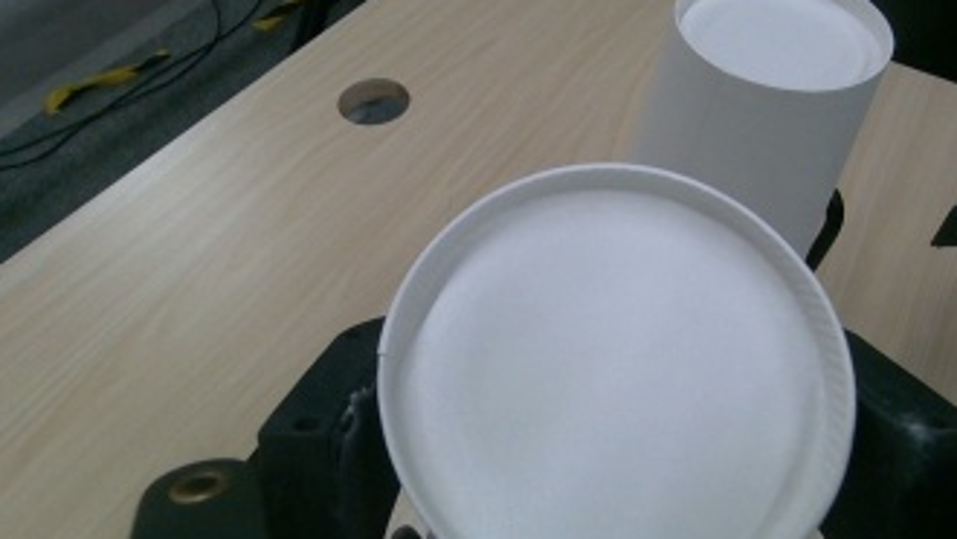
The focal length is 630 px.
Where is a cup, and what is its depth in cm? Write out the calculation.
Location: (775, 53)
Edge pixels: (661, 54), (857, 134)
Span in pixels = sqrt((857 - 661)^2 + (134 - 54)^2) = 212 px
True span ≈ 5.3 cm
Depth = focal length * true span / span in pixels = 630 * 5.3 / 212 = 15.8 cm
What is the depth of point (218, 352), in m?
0.325
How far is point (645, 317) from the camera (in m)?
0.080
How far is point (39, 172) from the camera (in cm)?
127.9
